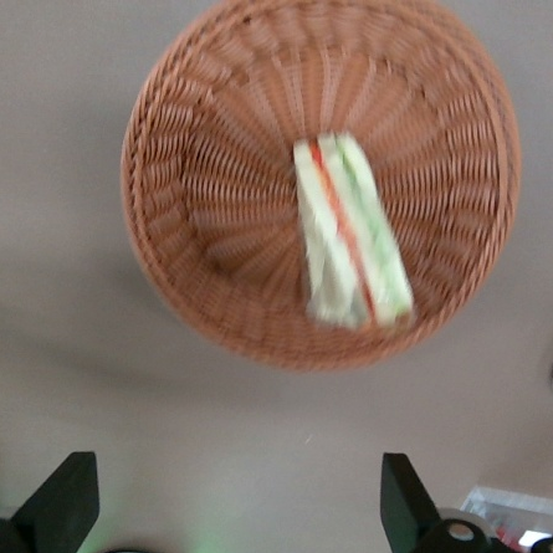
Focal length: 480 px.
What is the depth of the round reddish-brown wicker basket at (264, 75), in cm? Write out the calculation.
True span: about 28.9 cm
Opposite edges: (122, 184), (518, 184)
Apparent span = 518 - 122 = 396 px
Depth = focal length * true span / apparent span = 480 * 28.9 / 396 = 35.0 cm
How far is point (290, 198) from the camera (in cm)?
40.0
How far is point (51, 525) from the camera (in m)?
0.117
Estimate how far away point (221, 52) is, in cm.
33.3
